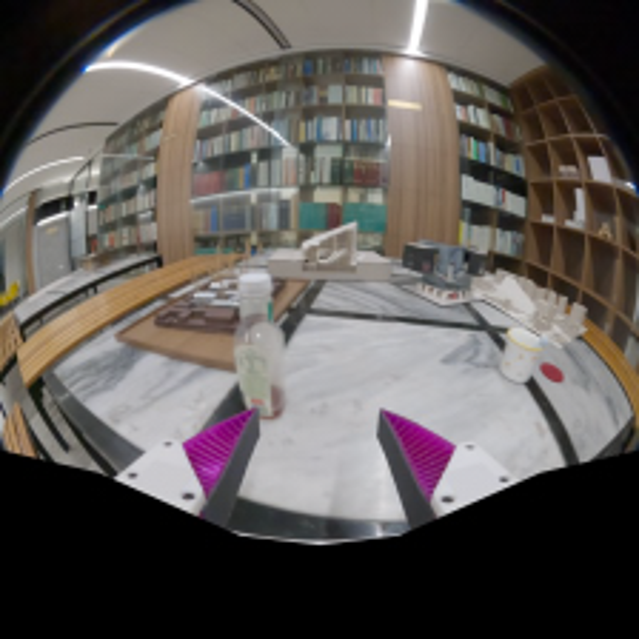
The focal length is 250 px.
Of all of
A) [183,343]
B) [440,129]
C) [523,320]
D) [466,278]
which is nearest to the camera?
[183,343]

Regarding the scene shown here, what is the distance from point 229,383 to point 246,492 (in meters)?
0.22

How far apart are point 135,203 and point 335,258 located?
3.51 m

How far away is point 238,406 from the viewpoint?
0.36 m

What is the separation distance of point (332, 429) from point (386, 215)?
233.4 cm

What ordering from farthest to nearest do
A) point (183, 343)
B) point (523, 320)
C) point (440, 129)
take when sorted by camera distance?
point (440, 129), point (523, 320), point (183, 343)

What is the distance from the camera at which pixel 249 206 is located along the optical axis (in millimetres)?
2449

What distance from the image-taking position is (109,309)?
2.905ft

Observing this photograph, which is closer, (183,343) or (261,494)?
(261,494)

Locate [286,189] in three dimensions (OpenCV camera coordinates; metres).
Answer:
(-0.343, -1.331, 2.319)

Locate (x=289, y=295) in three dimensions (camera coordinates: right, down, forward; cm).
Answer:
(-10.2, -7.9, 83.1)

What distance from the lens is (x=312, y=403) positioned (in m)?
0.38

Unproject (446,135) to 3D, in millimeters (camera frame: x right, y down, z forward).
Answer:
(1299, -1882, 1760)

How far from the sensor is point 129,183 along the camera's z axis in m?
2.48

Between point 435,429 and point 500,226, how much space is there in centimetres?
300.1

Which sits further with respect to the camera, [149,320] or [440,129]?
[440,129]

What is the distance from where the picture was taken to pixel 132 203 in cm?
260.4

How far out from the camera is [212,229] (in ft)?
8.56

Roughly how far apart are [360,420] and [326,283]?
747mm

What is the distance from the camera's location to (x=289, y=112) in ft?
6.41

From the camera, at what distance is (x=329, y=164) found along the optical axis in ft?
7.04

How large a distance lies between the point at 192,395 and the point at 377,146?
8.556ft
